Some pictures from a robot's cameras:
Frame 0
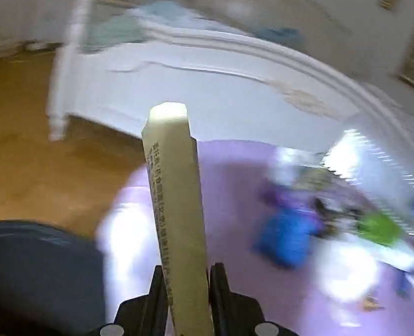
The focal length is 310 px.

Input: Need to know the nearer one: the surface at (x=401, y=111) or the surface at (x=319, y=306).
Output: surface at (x=319, y=306)
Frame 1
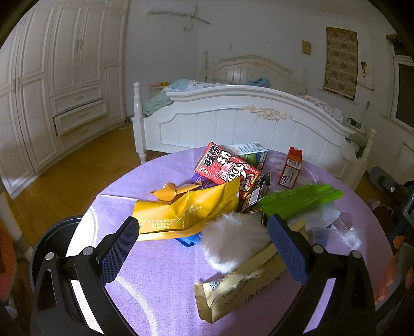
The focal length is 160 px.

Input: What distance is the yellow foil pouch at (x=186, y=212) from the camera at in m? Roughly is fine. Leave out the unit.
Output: 0.18
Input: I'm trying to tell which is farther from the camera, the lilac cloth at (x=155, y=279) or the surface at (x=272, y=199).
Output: surface at (x=272, y=199)
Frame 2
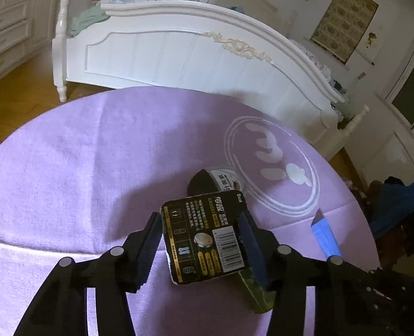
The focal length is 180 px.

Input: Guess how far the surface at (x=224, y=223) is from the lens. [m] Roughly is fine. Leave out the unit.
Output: 0.12
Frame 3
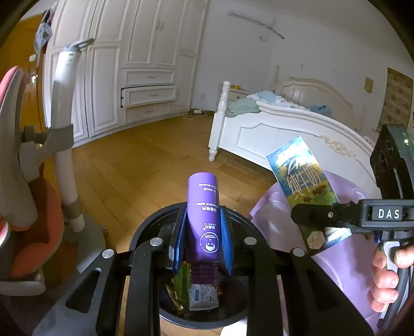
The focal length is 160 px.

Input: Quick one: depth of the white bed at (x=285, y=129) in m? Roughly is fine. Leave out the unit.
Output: 1.00
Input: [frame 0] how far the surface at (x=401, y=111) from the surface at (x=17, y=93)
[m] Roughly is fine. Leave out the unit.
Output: 2.22
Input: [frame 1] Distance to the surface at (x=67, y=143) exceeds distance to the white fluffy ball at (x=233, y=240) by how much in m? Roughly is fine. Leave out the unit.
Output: 1.26
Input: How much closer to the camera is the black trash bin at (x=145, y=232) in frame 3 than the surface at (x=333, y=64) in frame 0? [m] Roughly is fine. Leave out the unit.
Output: 2.61
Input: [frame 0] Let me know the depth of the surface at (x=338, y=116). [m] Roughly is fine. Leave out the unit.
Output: 1.13
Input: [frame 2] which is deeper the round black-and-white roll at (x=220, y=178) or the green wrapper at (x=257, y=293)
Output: round black-and-white roll
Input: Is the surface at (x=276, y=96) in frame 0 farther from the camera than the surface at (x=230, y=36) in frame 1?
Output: no
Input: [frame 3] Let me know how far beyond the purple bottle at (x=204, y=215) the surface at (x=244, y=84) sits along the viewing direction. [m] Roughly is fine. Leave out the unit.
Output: 2.50
